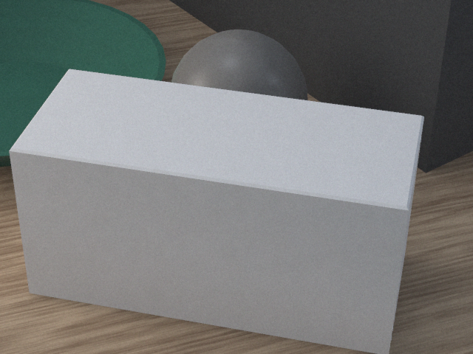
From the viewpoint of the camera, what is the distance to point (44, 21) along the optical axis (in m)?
0.50

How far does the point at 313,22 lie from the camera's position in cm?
46.1

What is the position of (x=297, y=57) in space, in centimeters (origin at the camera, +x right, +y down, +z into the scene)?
(2.8, -5.5, 48.1)

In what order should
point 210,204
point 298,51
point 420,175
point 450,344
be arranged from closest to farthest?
point 210,204
point 450,344
point 420,175
point 298,51

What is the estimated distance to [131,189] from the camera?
331mm

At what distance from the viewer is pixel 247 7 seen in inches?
19.72

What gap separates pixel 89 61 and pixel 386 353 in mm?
218

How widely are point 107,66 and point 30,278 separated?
0.15 meters

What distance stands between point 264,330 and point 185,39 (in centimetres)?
21.3

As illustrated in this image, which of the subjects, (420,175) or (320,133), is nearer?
(320,133)

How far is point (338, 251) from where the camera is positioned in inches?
12.85

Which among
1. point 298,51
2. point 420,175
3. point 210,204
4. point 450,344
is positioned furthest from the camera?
point 298,51

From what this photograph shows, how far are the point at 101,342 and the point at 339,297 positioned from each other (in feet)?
0.27

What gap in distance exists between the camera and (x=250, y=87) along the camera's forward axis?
39.7 cm

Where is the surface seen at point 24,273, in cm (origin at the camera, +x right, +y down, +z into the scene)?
(-7.7, 3.5, 38.0)

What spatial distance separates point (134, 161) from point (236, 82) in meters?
0.08

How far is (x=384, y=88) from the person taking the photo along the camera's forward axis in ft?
1.43

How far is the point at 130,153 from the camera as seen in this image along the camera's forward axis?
1.091ft

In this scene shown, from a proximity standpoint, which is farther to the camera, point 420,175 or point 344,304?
point 420,175

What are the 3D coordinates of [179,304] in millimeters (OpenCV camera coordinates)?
(-19, 44, 356)

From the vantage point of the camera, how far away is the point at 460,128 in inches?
17.05

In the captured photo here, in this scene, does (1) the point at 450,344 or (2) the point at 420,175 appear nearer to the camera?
(1) the point at 450,344

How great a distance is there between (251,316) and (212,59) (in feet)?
0.35
